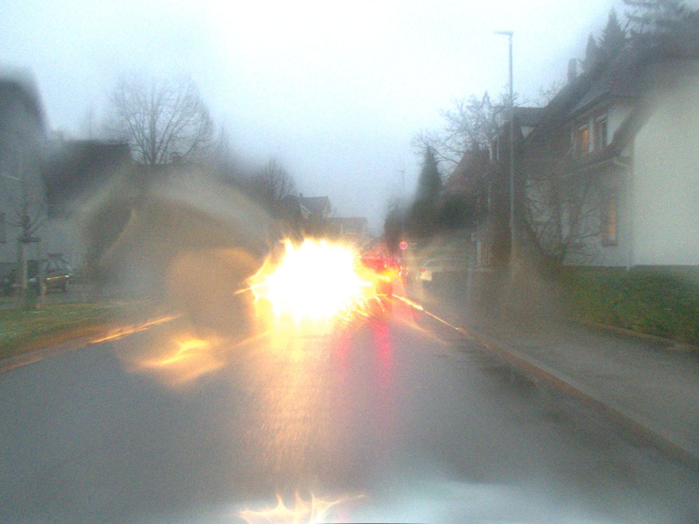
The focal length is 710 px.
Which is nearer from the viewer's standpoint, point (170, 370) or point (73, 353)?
point (170, 370)

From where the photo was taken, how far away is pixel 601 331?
47.3ft

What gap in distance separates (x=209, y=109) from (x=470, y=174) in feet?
45.3

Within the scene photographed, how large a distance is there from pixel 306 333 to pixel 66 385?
6509 mm

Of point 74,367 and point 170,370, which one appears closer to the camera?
point 170,370

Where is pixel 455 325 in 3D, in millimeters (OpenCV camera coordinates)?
(2539, 1453, 16813)

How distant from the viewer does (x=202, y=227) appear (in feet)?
240

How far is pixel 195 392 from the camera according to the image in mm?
8233

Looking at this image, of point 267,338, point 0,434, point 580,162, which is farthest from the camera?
point 580,162

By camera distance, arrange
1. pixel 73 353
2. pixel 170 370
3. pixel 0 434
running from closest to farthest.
pixel 0 434
pixel 170 370
pixel 73 353

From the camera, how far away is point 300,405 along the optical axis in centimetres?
754

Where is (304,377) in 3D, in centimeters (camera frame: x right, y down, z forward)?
(-59, 145, 933)

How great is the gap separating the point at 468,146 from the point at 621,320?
1197 centimetres

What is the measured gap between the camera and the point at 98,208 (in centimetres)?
4440

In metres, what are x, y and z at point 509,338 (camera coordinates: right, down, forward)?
(2.98, 1.35, 13.08)

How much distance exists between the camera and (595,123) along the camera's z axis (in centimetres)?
2534

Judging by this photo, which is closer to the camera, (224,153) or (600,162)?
(600,162)

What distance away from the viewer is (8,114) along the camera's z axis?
3166cm

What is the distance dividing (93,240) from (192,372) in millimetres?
37515

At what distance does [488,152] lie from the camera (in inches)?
921

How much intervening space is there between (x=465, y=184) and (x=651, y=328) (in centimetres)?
1183

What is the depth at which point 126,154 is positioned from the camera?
30.0 meters

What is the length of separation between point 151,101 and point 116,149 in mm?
3006
